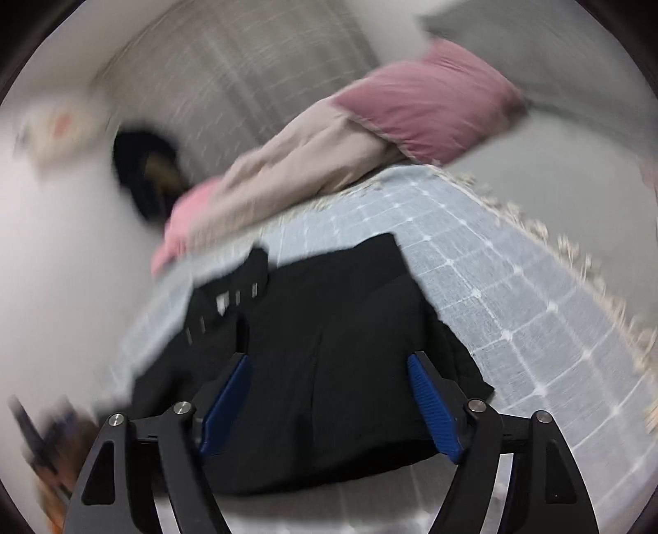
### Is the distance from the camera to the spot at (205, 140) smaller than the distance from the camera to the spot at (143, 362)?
no

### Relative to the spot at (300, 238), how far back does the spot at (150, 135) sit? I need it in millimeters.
1078 millimeters

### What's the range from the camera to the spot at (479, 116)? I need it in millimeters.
511 millimeters

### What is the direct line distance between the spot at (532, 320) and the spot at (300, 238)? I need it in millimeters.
487 millimeters

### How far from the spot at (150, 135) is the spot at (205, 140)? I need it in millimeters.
604 millimeters

